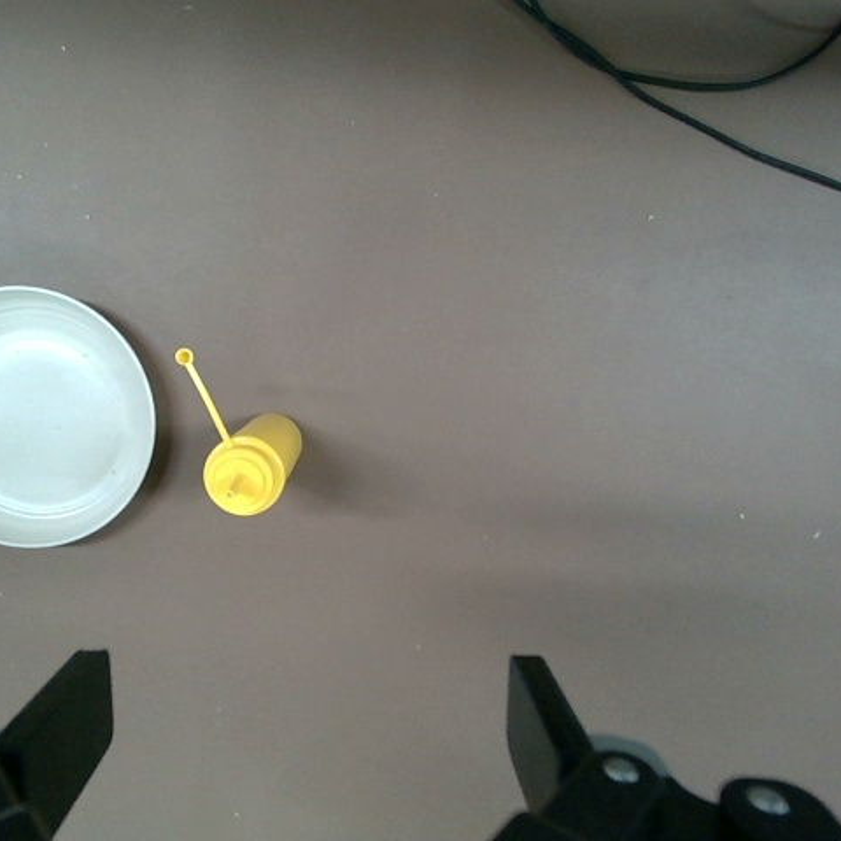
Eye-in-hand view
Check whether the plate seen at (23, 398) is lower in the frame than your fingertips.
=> no
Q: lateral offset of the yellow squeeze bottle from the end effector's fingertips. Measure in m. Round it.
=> left 0.05m
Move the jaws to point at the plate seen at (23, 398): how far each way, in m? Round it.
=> left 0.25m, up 0.04m
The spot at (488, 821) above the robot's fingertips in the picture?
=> no
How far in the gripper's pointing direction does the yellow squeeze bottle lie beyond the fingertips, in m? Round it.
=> 0.23m
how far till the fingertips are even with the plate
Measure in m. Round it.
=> 0.37m
